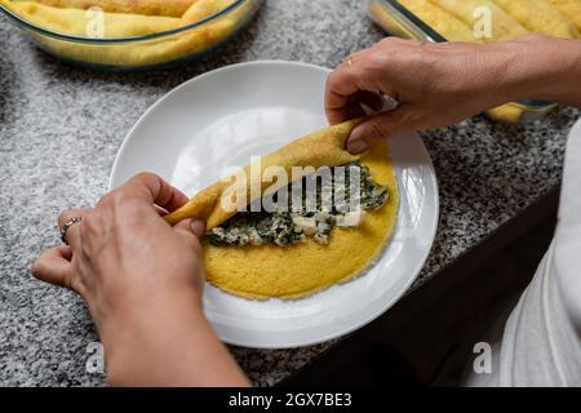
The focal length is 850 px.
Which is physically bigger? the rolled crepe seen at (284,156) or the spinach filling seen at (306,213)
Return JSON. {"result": "rolled crepe"}
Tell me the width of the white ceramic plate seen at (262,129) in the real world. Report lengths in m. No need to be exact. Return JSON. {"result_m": 0.25}
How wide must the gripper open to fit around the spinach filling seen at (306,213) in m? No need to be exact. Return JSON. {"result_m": 0.05}
